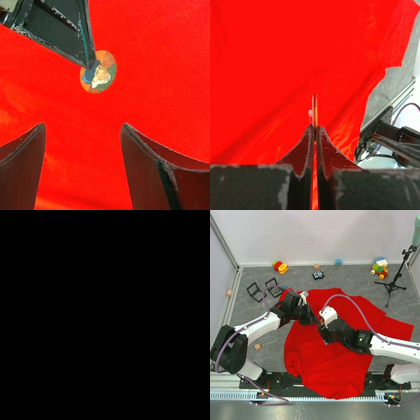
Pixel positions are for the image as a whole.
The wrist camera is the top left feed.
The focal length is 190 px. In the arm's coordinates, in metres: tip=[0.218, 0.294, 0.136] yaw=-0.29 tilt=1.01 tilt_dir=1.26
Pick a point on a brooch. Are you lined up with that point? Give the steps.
Brooch: pixel (99, 72)
Going straight down, the gripper lands at: (80, 127)
Gap right in the picture ~ 0.018 m
Gap up in the picture ~ 0.053 m
Picture right, in the arm's axes = (cos(yaw), sin(yaw)) = (cos(-0.29), sin(-0.29)) = (0.958, -0.286)
Picture up, in the arm's axes = (-sin(yaw), cos(yaw)) = (0.286, 0.958)
Move = gap right * picture right + gap up * picture up = 0.018 * (0.958, -0.286) + 0.053 * (0.286, 0.958) = (0.032, 0.046) m
Goal = tip + move = (0.218, 0.294) + (0.032, 0.046) = (0.250, 0.340) m
Length of the move = sqrt(0.032**2 + 0.046**2) = 0.056 m
Lined up (within 0.02 m)? 0.056 >= 0.02, so no
